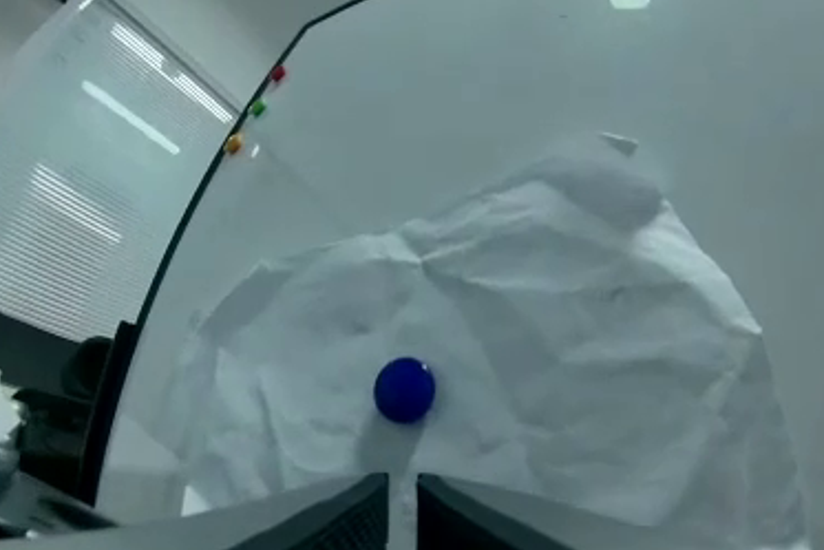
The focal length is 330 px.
Prompt: How much jaw opening does the magnet require? In centimetres, please. Number only.
Response: 2.7

Prompt: Tell me the distance from the viewpoint to the magnet. In centimetres, please. Number only.
Response: 14.3

Prompt: Tell me the distance between the camera and the paper. In centimetres, please. Number only.
Response: 12.2

